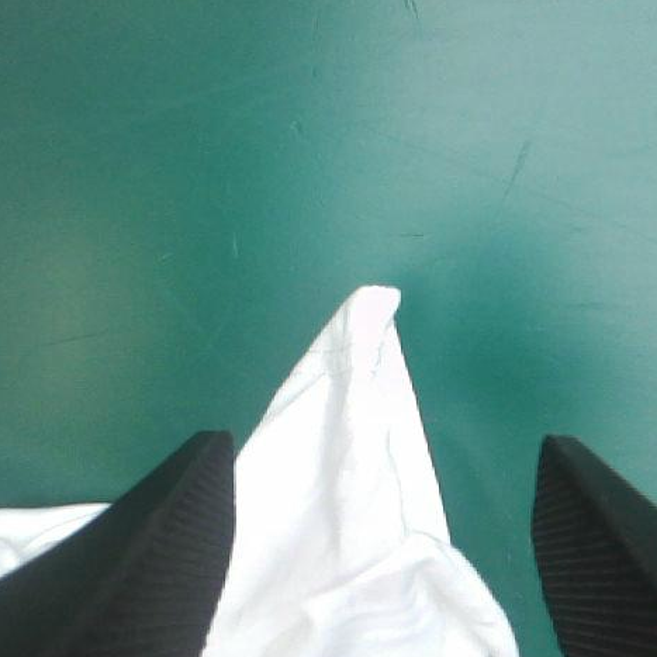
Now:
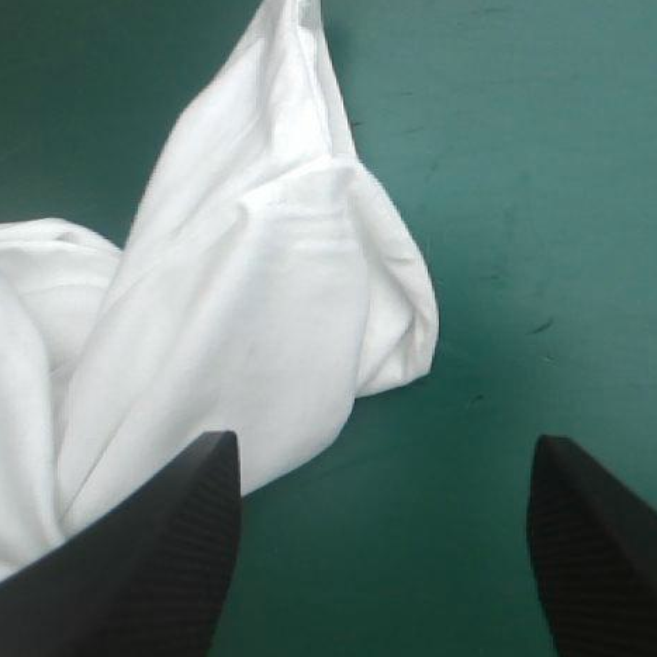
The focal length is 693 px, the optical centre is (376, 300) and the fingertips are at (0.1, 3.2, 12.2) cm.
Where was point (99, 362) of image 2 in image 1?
out of view
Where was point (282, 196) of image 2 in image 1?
[349, 601]
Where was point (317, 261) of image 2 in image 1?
[389, 645]
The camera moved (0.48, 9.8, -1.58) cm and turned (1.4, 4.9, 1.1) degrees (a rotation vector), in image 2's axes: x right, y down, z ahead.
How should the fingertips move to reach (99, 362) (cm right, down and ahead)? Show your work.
Match in image 1: out of view, so can't triangulate
Depth ≈ 18.7 cm
Right of the camera = (x − centre x) × depth ÷ focal length = (99 − 376) × 18.7 ÷ 693 = -7.5 cm
Down from the camera = (y − centre y) × depth ÷ focal length = (362 − 300) × 18.7 ÷ 693 = 1.7 cm
Offset = (right, down, depth) − fingertips = (-7.5, 1.7, 18.7) − (0.1, 3.2, 12.2) = (-7.6, -1.5, 6.5) cm
Would closing now pinch that exact spot? no
